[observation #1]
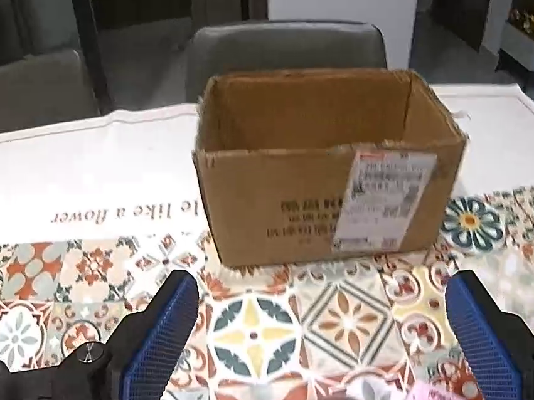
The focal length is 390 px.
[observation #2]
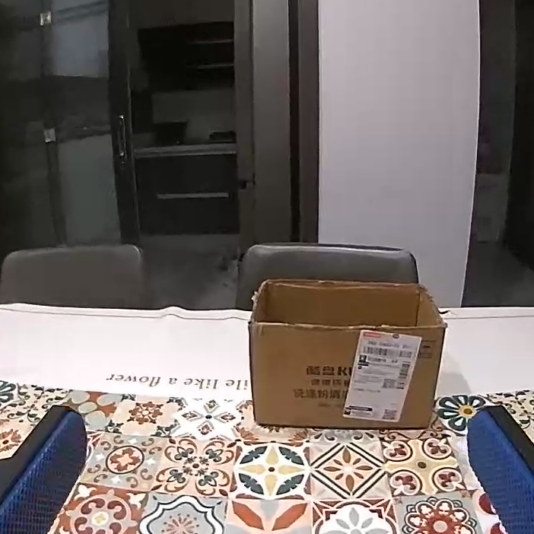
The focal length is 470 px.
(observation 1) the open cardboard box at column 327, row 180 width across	23 cm
